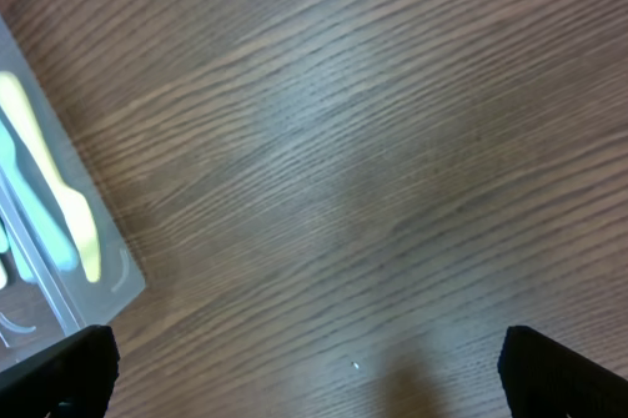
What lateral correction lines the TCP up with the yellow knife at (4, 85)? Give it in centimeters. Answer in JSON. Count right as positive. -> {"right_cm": -22.8}
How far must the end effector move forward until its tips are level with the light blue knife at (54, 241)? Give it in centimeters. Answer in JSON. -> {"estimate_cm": 20.9}
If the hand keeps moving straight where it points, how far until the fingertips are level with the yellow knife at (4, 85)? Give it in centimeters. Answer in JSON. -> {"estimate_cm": 24.0}
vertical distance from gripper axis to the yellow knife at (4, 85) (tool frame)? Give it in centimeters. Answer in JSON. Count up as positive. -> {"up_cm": 2.4}
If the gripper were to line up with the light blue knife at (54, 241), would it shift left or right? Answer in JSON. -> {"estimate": "left"}
